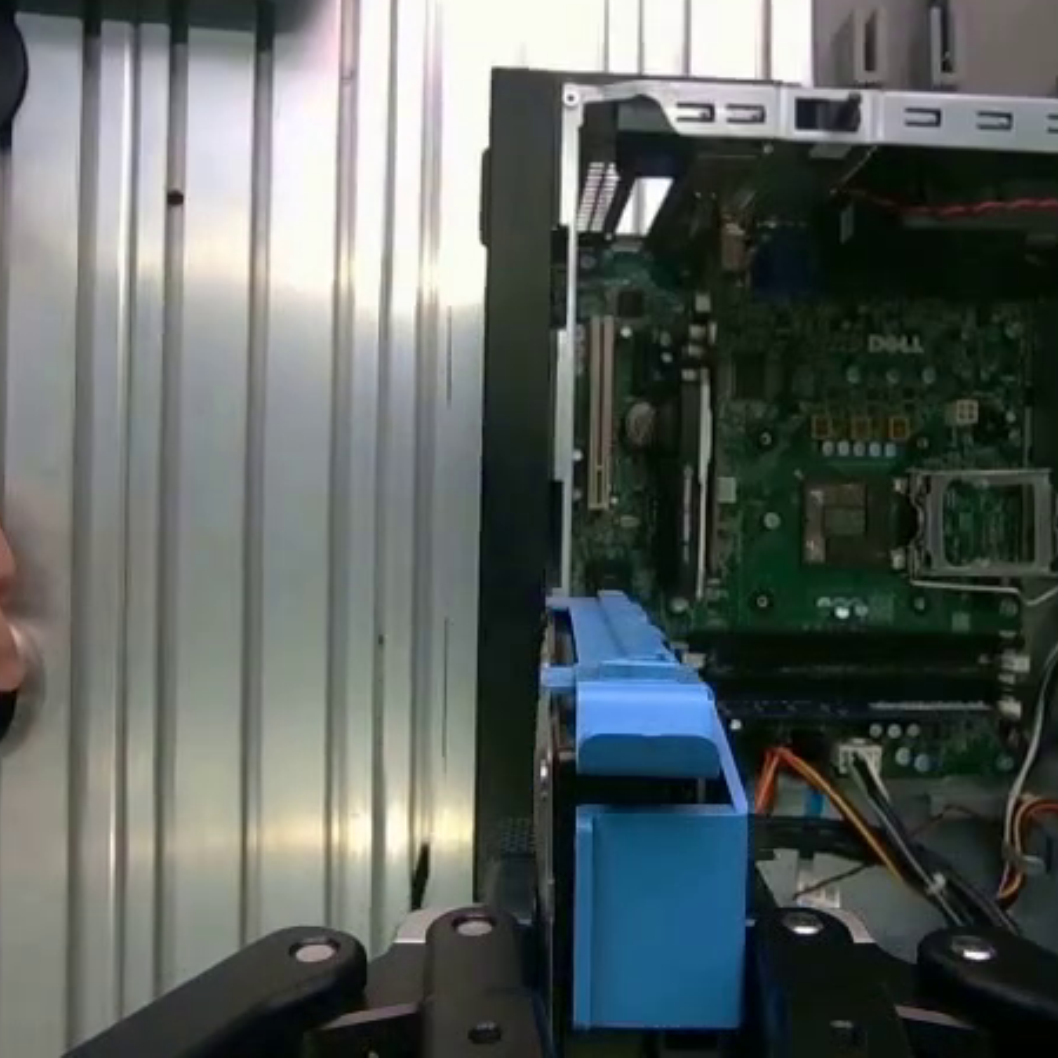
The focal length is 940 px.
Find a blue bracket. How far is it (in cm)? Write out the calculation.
Pixel: (664, 868)
Endpoints: (576, 819), (747, 803)
Size in pixels = sqrt((747 - 576)^2 + (819 - 803)^2) = 172 px
Actual size ≈ 2.1 cm
Distance from the camera = focal length * actual size / size in pixels = 940 * 2.1 / 172 = 11.5 cm
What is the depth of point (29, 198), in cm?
43.5
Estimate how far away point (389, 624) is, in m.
0.442
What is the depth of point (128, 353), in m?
0.438
